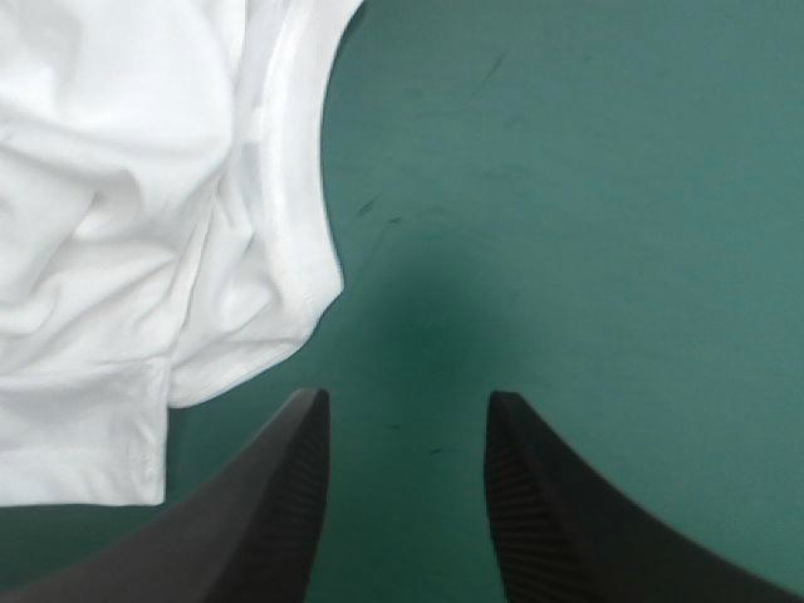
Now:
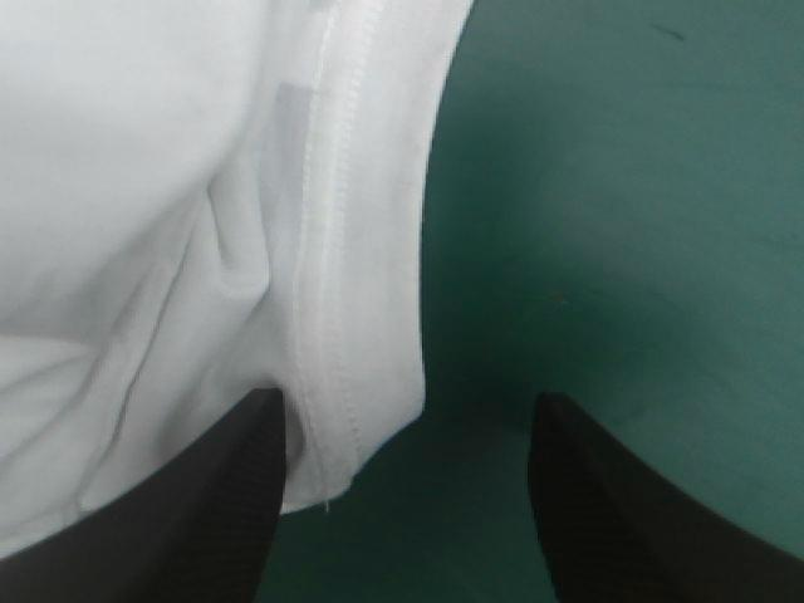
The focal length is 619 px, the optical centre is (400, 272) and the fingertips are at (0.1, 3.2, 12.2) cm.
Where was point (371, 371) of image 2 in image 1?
[308, 266]
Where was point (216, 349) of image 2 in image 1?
[231, 265]
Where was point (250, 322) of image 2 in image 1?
[247, 251]
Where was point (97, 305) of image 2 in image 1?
[172, 237]
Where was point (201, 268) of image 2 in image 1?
[219, 226]
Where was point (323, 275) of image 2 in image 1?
[278, 225]
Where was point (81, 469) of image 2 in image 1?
[171, 332]
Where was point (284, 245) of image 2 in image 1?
[257, 217]
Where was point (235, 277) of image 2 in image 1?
[236, 230]
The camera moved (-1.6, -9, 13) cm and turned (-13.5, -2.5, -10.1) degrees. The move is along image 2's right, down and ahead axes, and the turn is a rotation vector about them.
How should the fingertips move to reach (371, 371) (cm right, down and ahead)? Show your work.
Same point in image 1: (308, 266)
Lens distortion: small
With the camera's turn undone = (308, 266) rotated by (13.5, 2.5, 10.1) degrees = (348, 104)
Parallax in y = 104 − 371 = -267 px
Pixels from centre = 104 − 272 = -168 px
Depth = (focal length × move down − pixels from centre × move ahead) / parallax = (619 × (-9) − (-168) × 13) / (-267) = (-5571 − (-2184)) / (-267) = -3387 / (-267) = 12.7 cm
Right of the camera = (x − centre x) × depth / focal length = (371 − 400) × 12.7 / 619 = -0.6 cm
Down from the camera = (y − centre y) × depth / focal length = (371 − 272) × 12.7 / 619 = 2.0 cm
Offset = (right, down, depth) − fingertips = (-0.6, 2.0, 12.7) − (0.1, 3.2, 12.2) = (-0.7, -1.2, 0.5) cm
If I closed now, would that point be between the fingertips? maybe
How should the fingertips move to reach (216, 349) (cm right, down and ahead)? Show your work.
Same point in image 1: (231, 265)
Lens distortion: small
With the camera's turn undone = (231, 265) rotated by (13.5, 2.5, 10.1) degrees = (271, 89)
Parallax in y = 89 − 349 = -260 px
Pixels from centre = 89 − 272 = -183 px
Depth = (focal length × move down − pixels from centre × move ahead) / parallax = (619 × (-9) − (-183) × 13) / (-260) = (-5571 − (-2379)) / (-260) = -3192 / (-260) = 12.3 cm
Right of the camera = (x − centre x) × depth / focal length = (216 − 400) × 12.3 / 619 = -3.7 cm
Down from the camera = (y − centre y) × depth / focal length = (349 − 272) × 12.3 / 619 = 1.5 cm
Offset = (right, down, depth) − fingertips = (-3.7, 1.5, 12.3) − (0.1, 3.2, 12.2) = (-3.8, -1.7, 0.1) cm
If I closed now, would that point be between the fingertips? maybe
